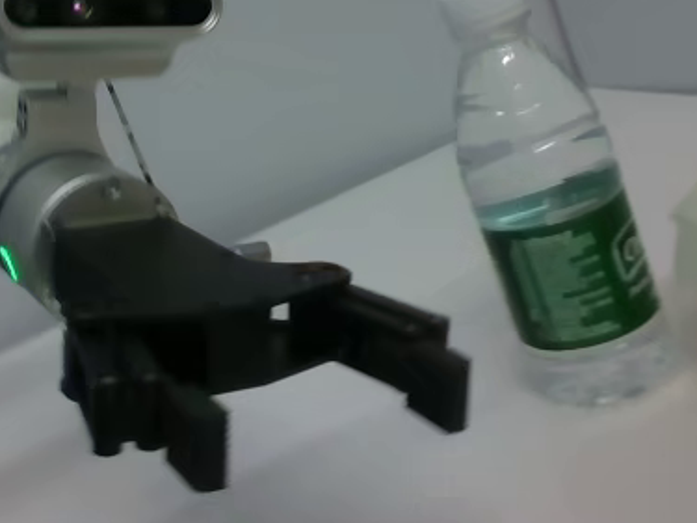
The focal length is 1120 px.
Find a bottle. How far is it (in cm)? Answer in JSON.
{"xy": [539, 170], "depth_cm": 44.0}
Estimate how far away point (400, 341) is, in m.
0.319
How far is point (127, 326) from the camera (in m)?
0.316
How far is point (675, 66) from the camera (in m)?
0.815
